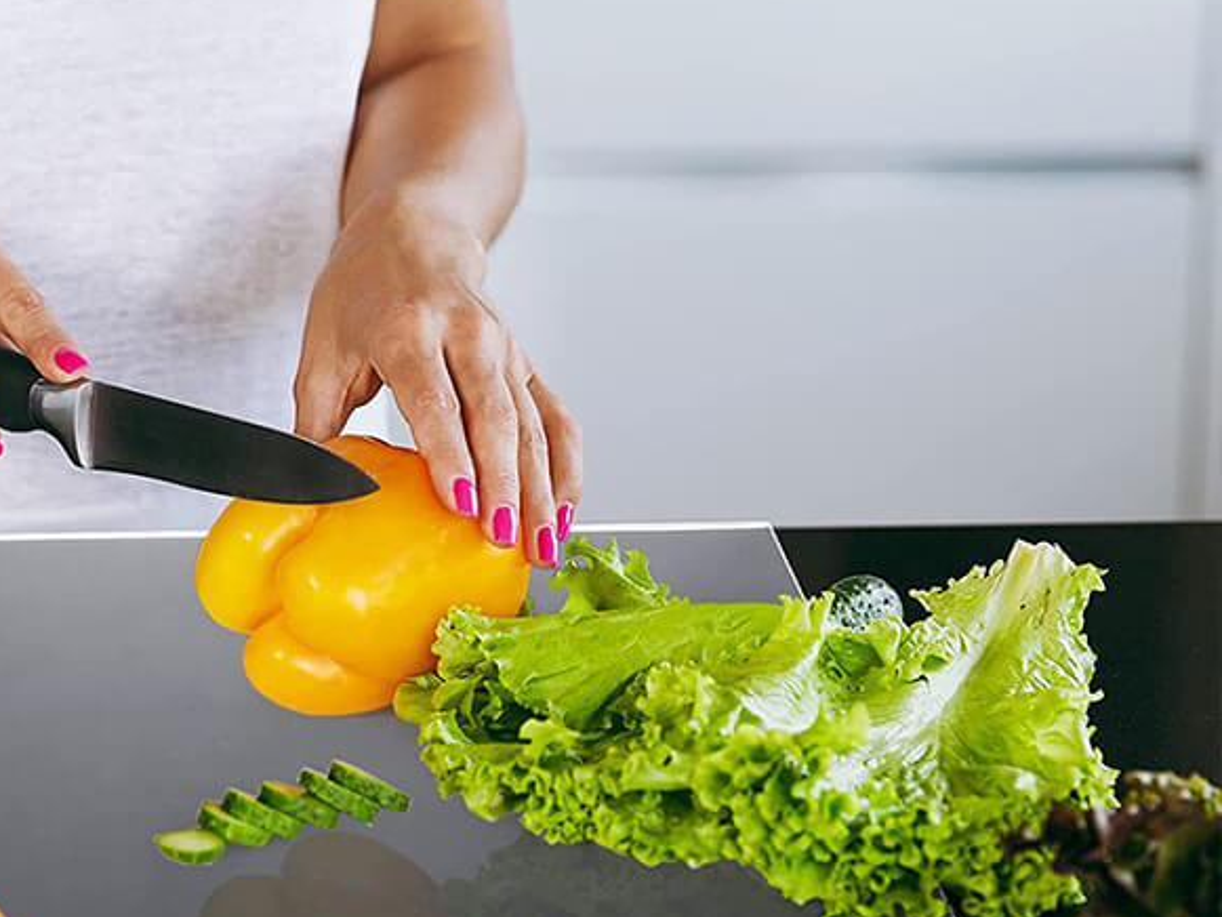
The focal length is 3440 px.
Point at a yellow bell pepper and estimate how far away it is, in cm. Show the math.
Pixel: (350, 583)
Edges: (219, 621), (514, 549)
Size in pixels = √((514 - 219)² + (621 - 549)²) = 304 px
True size ≈ 11.9 cm
Depth = focal length × true size / size in pixels = 3440 × 11.9 / 304 = 134.7 cm
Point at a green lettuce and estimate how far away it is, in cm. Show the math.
Pixel: (787, 735)
Edges: (396, 703), (1103, 760)
Size in pixels = √((1103 - 396)² + (760 - 703)²) = 709 px
True size ≈ 25.0 cm
Depth = focal length × true size / size in pixels = 3440 × 25.0 / 709 = 121.3 cm
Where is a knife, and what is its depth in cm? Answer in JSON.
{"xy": [163, 436], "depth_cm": 136.8}
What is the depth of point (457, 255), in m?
1.464
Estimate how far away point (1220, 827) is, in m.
1.055
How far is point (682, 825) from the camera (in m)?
1.194
